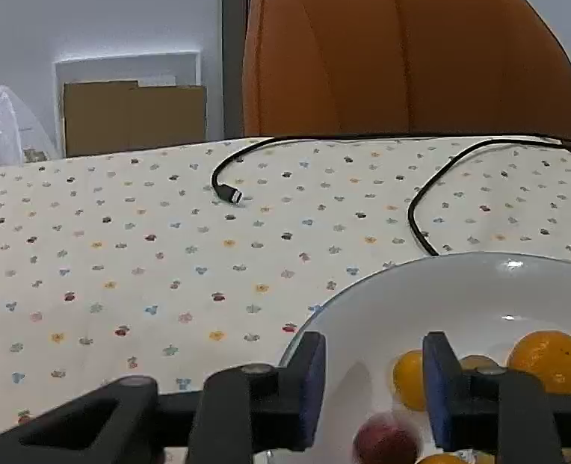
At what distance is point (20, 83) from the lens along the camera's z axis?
5.101 ft

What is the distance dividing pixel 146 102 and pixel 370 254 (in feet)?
4.493

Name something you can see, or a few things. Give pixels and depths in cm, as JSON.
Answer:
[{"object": "white plate", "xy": [540, 283], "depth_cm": 25.4}, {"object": "dark red plum", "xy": [383, 449], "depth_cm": 19.1}, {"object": "spotted tablecloth", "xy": [47, 268], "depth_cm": 32.9}, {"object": "orange chair", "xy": [409, 51], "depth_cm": 63.8}]

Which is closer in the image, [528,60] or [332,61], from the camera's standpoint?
[332,61]

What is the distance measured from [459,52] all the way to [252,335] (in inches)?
20.23

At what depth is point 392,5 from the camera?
0.620 meters

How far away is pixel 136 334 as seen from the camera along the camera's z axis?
0.281 meters

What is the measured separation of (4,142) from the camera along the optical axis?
141.1 cm

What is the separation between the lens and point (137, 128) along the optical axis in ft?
5.227

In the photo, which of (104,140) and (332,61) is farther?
(104,140)

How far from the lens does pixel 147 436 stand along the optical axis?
9.0cm

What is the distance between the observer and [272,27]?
1.700ft

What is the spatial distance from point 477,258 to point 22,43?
1636 mm

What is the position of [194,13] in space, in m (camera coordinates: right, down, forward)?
(-0.278, -0.622, 1.509)

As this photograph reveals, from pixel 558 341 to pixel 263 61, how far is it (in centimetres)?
38.9

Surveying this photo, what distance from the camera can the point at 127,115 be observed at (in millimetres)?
1575

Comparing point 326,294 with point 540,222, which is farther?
point 540,222

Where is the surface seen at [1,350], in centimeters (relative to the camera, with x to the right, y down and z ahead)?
(-15.5, 6.3, 26.8)
